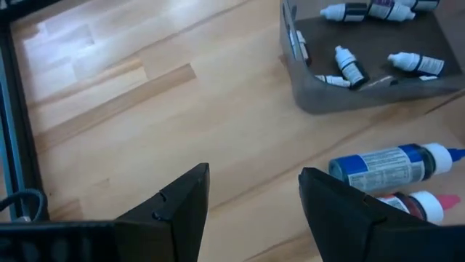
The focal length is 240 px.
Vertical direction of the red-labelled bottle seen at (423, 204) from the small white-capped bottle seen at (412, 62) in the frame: down
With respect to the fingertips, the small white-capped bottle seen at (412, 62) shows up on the right side of the frame.
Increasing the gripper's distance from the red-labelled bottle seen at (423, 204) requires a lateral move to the left.
